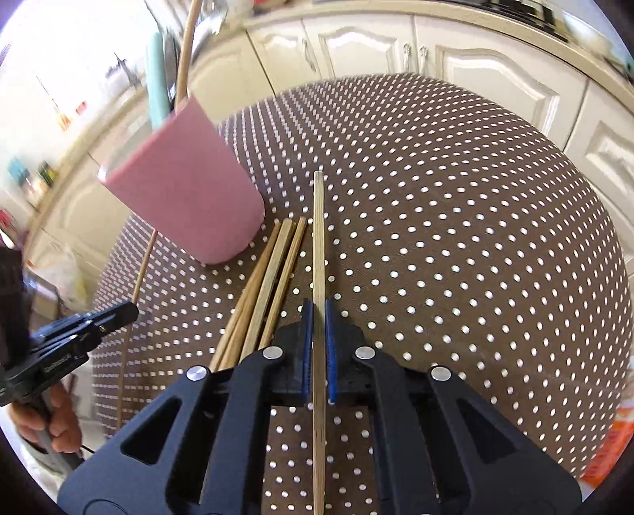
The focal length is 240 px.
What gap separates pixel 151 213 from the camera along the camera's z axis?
0.12 meters

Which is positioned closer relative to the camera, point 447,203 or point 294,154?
point 447,203

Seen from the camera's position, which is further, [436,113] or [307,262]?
[436,113]

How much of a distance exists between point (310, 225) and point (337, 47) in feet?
2.33

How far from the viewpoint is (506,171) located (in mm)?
149

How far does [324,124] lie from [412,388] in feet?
0.78

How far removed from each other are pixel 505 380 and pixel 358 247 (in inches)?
4.88

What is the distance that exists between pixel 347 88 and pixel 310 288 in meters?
0.25

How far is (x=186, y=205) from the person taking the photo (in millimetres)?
126

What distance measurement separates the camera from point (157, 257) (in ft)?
0.69

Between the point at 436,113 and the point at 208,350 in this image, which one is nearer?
the point at 208,350

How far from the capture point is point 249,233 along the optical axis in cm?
17.4

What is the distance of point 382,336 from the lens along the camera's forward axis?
0.12 meters

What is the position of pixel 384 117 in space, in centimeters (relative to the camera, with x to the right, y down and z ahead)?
(6.6, -12.7, 21.3)

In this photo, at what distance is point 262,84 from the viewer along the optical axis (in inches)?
38.42

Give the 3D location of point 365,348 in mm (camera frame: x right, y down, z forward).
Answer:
(17, 36, 81)

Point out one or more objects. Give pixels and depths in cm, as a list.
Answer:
- brown polka-dot tablecloth (456, 238): 13.9 cm

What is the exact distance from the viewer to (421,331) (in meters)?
0.12
